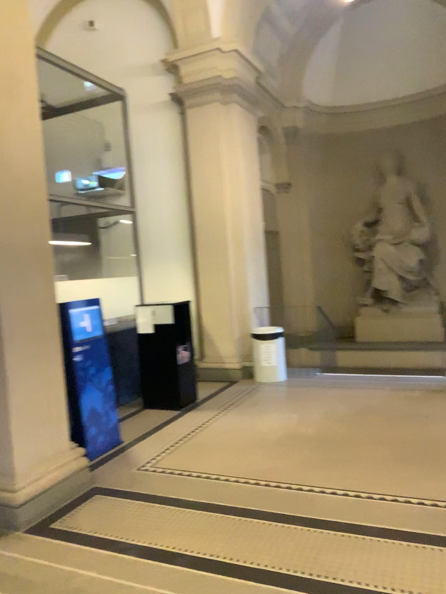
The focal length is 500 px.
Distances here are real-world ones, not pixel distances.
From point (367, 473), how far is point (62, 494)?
2206 mm

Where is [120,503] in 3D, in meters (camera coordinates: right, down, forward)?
(-0.69, 1.46, 3.39)

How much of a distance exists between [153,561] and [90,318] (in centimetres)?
226

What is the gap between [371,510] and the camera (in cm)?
309

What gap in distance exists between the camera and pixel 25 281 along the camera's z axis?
3514 mm

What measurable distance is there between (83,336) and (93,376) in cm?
38

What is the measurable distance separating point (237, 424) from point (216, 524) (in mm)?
1901

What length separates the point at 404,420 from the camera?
4.74 metres

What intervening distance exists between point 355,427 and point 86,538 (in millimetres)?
2649

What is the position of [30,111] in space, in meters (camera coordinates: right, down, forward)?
(-1.35, -1.26, 3.48)

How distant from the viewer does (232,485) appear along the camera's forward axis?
3.57 metres

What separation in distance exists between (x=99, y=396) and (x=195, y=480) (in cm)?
129

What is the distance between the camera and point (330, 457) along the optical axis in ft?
13.0

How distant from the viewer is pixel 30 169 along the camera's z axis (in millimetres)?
3506

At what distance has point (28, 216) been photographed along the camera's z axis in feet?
11.6

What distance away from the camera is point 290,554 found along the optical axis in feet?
8.73

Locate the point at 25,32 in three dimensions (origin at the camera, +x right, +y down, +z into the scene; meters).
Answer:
(-1.39, -1.83, 3.51)

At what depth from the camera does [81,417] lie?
14.4 feet
